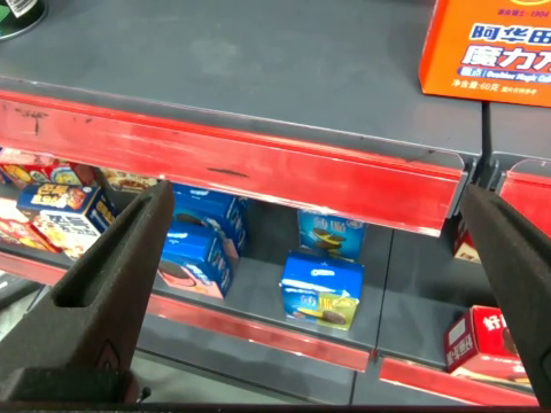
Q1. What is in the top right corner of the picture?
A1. An orange box with Chinese writing

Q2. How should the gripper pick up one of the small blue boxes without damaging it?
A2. Grip its sides gently, without crushing

Q3. From this vantage point, how far off is the orange box at (549, 52)? No need to be exact. Reply in plain English.
A3. It's 17 cm away.

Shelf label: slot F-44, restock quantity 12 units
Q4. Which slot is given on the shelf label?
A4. The label gives slot F-44.

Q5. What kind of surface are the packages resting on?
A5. They are on dark grey store-style shelves.

